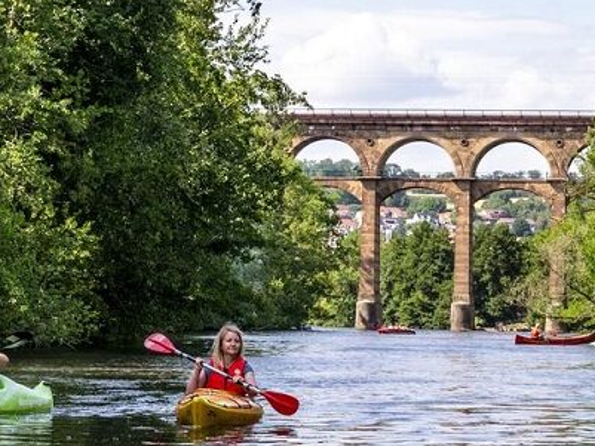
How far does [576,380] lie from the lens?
30666 mm

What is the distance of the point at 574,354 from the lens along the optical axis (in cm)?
4438

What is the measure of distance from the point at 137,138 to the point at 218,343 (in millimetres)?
20532

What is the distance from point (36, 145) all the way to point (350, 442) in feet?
67.0

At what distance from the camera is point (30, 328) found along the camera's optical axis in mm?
36843

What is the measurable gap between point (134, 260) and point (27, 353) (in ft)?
21.7

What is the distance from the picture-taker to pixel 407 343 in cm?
6103

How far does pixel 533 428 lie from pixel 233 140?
27691 millimetres

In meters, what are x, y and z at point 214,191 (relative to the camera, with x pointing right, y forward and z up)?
(-1.81, 44.00, 0.68)

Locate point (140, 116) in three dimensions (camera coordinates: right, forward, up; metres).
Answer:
(-3.08, 39.48, 2.09)

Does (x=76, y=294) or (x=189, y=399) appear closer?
(x=189, y=399)

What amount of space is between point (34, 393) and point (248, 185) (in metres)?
25.4

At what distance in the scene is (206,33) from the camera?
5001 centimetres

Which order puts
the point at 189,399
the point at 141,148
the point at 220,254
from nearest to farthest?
the point at 189,399, the point at 141,148, the point at 220,254

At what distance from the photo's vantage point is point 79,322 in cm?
3742

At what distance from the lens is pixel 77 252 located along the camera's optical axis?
37.6 metres

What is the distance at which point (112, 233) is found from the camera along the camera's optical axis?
40912 mm

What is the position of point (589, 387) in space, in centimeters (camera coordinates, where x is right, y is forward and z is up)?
(402, 2818, -227)

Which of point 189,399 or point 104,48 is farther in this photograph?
point 104,48

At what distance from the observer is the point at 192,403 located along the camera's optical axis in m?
18.1

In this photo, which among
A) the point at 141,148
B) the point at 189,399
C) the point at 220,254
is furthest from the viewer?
the point at 220,254

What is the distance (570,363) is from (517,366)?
169cm
